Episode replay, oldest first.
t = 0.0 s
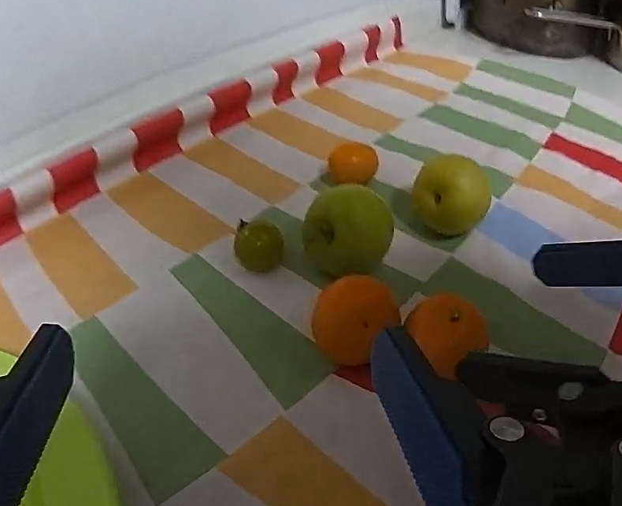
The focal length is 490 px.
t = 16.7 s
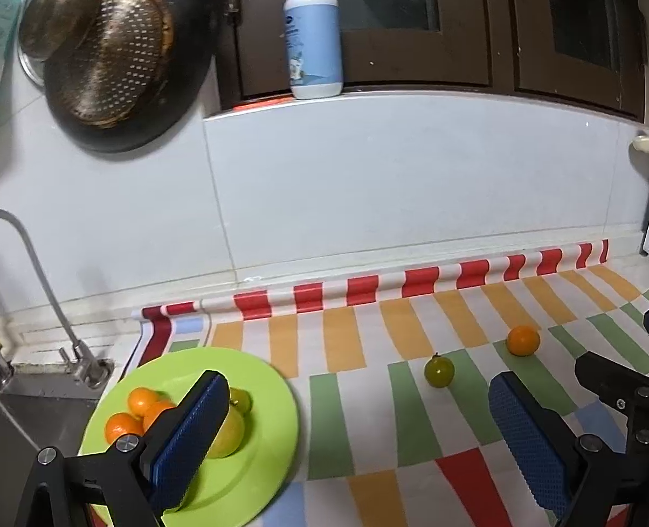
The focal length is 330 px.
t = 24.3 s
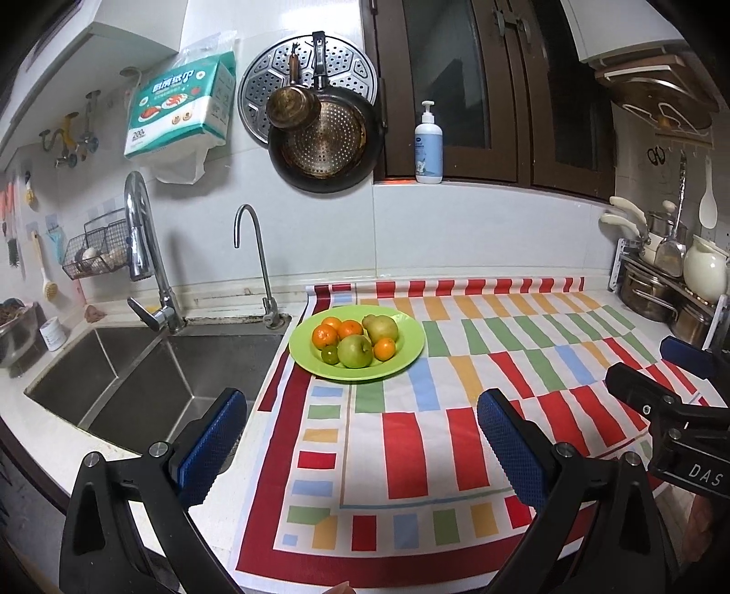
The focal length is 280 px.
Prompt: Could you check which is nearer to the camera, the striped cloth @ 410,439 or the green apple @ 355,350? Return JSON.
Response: {"estimate": "striped cloth"}

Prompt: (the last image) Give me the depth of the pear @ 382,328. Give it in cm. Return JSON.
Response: {"estimate_cm": 43.0}

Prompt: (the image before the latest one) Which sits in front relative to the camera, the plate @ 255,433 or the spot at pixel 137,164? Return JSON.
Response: {"estimate": "plate @ 255,433"}

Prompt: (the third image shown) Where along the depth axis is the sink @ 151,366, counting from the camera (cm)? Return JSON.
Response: {"estimate_cm": 47.0}

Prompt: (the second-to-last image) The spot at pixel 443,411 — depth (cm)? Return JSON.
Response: {"estimate_cm": 25.2}

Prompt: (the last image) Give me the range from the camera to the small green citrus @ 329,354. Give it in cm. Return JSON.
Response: {"estimate_cm": 40.8}

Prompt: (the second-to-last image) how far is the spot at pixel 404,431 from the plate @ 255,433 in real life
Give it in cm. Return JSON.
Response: {"estimate_cm": 12.5}

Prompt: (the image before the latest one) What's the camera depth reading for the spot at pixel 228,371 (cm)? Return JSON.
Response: {"estimate_cm": 31.3}

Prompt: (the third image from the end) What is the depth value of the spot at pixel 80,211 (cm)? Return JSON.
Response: {"estimate_cm": 31.9}

